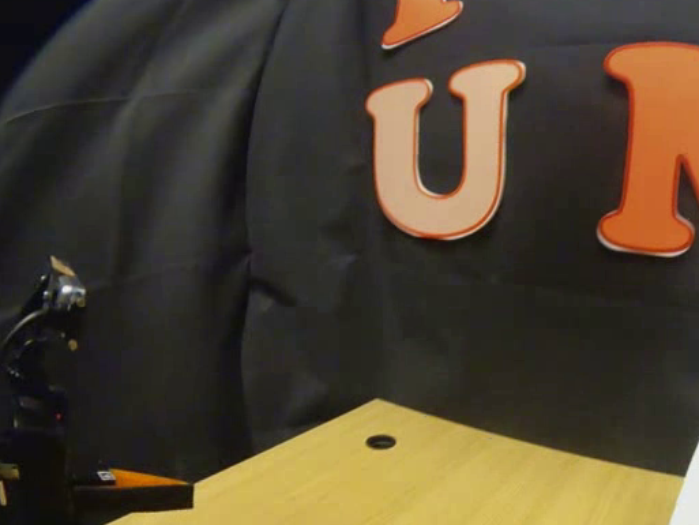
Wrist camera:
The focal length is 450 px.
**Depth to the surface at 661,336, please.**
Looks like 42.9 cm.

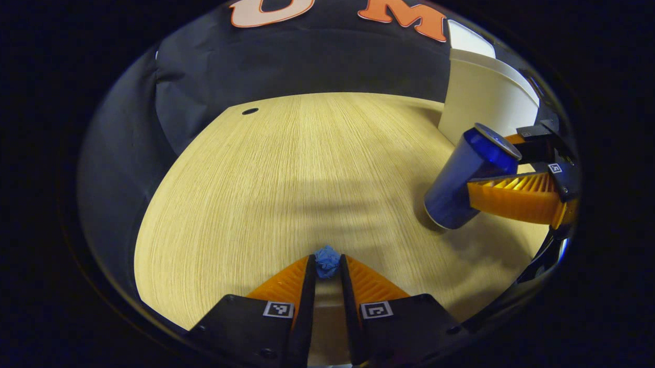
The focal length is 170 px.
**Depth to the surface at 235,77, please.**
Looks like 42.3 cm.

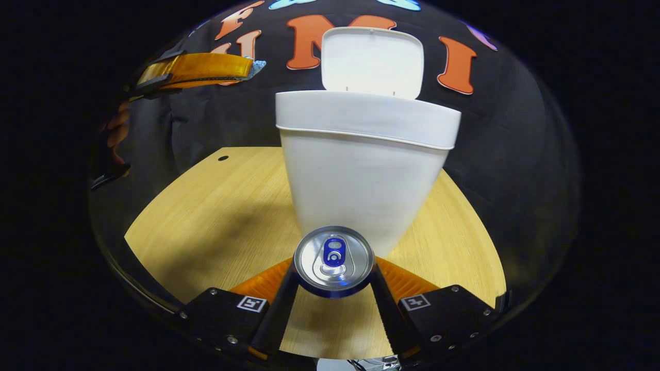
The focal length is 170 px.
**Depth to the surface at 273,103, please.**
Looks like 50.1 cm.

